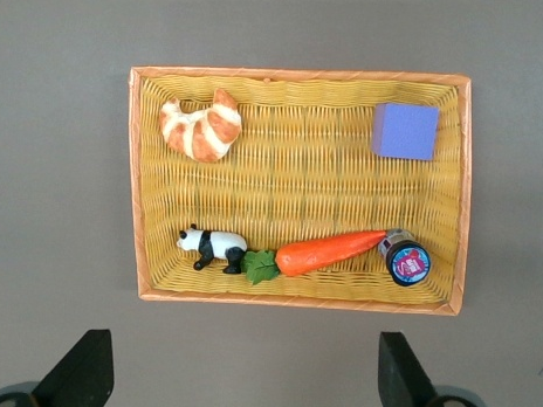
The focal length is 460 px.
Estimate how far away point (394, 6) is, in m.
0.565
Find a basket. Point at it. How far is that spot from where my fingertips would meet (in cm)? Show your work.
Where the fingertips would meet: pixel (245, 358), depth ≈ 16.4 cm
Basket: pixel (300, 177), depth ≈ 59.3 cm
Ahead = object depth − fingertip depth = 59.3 − 16.4 = 42.9 cm
Right of the fingertips ≈ 4.4 cm
Down from the fingertips ≈ -7.6 cm
Distance = √(ahead² + right² + down²) = √(42.9² + 4.4² + (-7.6)²) = 43.8 cm
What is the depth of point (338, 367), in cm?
62.5
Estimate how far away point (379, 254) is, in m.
0.591
